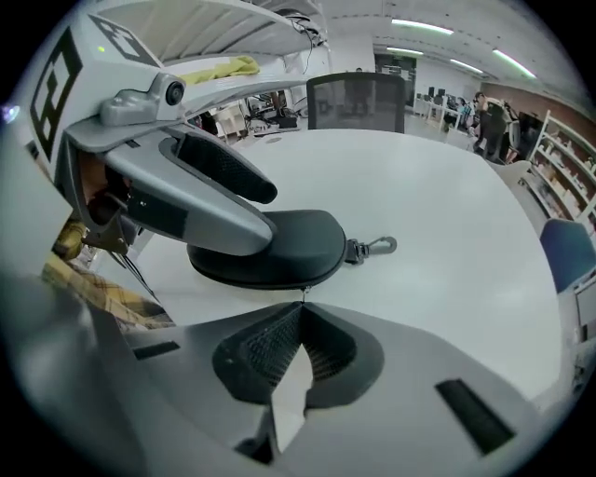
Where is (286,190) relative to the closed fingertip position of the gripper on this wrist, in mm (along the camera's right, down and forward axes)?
(-21, -130, 139)

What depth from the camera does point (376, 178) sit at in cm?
22.5

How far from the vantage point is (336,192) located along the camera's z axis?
0.22 meters

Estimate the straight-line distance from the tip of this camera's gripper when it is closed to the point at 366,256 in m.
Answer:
0.11

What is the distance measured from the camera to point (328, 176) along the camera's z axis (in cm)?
24.9

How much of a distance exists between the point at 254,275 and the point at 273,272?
1.2 cm

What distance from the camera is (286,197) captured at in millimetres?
233

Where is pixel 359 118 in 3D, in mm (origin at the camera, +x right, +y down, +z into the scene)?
(285, -564, 548)

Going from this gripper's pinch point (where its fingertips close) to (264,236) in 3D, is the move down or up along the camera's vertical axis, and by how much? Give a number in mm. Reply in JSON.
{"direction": "up", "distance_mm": 51}

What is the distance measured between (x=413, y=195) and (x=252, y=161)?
38.6 centimetres

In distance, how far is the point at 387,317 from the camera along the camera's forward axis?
0.12m

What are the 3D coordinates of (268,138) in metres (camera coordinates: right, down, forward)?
(-0.126, -0.359, 0.464)

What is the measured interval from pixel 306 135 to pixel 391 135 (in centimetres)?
26.9

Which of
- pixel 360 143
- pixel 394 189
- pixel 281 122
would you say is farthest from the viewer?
pixel 281 122

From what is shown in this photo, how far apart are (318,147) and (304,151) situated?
0.128 ft

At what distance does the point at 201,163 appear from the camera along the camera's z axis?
9.9 cm

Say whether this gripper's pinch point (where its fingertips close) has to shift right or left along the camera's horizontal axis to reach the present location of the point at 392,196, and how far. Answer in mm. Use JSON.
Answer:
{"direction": "right", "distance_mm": 149}

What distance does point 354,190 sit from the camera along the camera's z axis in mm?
215

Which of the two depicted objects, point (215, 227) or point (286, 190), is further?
point (286, 190)

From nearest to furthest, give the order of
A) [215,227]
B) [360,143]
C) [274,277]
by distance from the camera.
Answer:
1. [215,227]
2. [274,277]
3. [360,143]

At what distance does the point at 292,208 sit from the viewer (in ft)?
0.71

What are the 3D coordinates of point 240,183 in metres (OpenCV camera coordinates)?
(-0.057, -0.046, 0.121)

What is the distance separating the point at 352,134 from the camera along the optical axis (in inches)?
14.17

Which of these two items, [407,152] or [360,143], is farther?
[360,143]

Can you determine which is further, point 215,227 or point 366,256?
point 366,256

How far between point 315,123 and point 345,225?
0.72 meters

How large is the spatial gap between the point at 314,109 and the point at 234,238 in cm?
83.5
